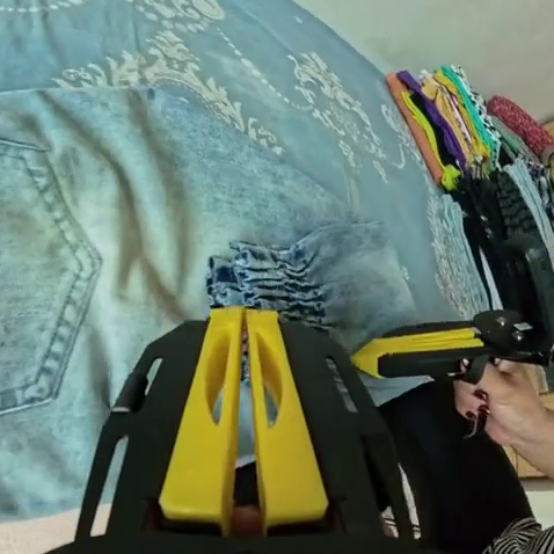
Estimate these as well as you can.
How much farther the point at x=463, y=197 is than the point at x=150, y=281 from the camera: 64.8 cm.
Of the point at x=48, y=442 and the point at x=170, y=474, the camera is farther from the point at x=48, y=442.
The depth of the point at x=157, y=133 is 28.5 cm.
